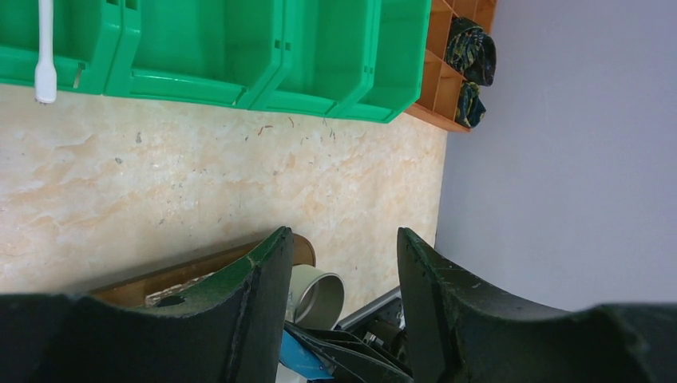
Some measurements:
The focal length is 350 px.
Input: Report the depth value at the white toothbrush at (45, 56). Roughly is fine. Answer in a sentence.
Output: It's roughly 21 cm from the lens.
Input: Report the depth value at the surface at (70, 141). Roughly is fine. Answer in a sentence.
Output: It's roughly 26 cm from the lens.
Input: Report the depth value at the metal cup at (319, 298). Roughly is fine. Answer in a sentence.
Output: It's roughly 40 cm from the lens.
Input: Report the depth value at the surface at (368, 209). Roughly is fine. Answer in a sentence.
Output: It's roughly 57 cm from the lens.
Input: Report the depth value at the surface at (447, 226). Roughly is fine. Answer in a sentence.
Output: It's roughly 82 cm from the lens.
